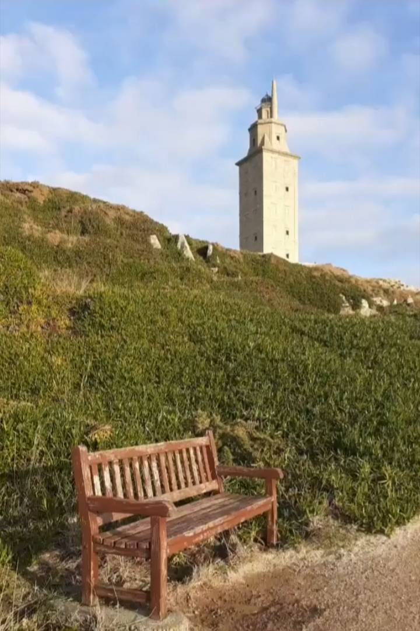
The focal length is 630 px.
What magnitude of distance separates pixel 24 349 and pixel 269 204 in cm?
4932

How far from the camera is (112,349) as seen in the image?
336 inches

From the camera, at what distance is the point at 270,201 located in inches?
2200

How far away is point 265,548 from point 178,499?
0.83 metres

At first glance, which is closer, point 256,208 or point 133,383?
point 133,383

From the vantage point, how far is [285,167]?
5806 cm

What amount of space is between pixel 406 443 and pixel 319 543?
5.98 feet

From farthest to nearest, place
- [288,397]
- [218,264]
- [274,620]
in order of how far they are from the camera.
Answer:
[218,264] > [288,397] > [274,620]

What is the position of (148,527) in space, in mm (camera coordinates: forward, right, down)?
(3844, -378, 1299)

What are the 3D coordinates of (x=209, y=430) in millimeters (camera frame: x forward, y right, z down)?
(5160, -2, 947)

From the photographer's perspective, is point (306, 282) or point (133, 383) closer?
point (133, 383)

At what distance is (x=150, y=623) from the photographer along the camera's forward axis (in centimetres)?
340

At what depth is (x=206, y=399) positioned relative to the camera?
7.25 meters

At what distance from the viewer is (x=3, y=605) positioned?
372cm

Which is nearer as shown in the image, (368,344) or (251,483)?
(251,483)

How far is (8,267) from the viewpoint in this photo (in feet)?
34.8

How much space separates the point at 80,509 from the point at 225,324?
638cm

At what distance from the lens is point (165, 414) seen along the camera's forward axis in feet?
21.5

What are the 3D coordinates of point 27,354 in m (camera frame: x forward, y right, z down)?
(8.10, -2.36, 0.50)

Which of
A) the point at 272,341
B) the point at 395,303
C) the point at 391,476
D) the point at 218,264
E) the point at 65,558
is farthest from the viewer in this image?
the point at 395,303

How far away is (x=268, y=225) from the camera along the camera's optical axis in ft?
181

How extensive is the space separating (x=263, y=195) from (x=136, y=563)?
53089 millimetres

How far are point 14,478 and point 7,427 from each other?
69 centimetres
